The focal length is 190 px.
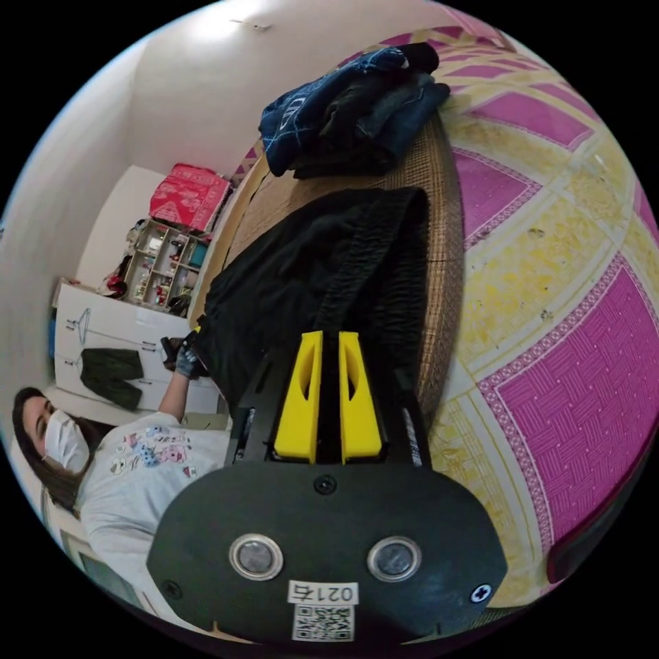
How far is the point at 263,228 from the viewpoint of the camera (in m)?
0.54

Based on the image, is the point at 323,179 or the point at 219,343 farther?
the point at 219,343

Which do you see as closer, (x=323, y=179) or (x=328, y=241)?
(x=328, y=241)

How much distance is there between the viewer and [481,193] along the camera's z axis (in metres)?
0.13

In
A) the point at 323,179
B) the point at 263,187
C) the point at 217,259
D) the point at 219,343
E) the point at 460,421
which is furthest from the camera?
the point at 217,259

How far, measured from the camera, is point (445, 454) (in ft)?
0.41

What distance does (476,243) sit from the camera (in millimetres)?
138

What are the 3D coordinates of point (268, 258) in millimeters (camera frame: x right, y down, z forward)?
(-145, -176, 413)

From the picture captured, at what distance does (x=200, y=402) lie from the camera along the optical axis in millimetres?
2605

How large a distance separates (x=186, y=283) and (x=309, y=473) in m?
3.48

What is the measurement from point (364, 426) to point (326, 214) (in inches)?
11.75

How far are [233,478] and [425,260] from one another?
207mm

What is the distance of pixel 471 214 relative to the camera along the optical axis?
0.14 m

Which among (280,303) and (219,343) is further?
(219,343)

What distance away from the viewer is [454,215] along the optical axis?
15.3 cm

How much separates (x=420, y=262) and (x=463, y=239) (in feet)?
0.16

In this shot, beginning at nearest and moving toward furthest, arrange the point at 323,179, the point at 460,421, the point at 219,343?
the point at 460,421 < the point at 323,179 < the point at 219,343

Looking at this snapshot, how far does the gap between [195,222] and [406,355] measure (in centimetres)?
330.4

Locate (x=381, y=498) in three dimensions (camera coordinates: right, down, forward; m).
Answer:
(0.013, 0.044, 0.040)

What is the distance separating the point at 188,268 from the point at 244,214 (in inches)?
97.40

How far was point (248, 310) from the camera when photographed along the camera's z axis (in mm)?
434

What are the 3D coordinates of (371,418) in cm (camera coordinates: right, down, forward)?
(1.5, 3.2, 7.0)

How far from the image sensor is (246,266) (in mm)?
519
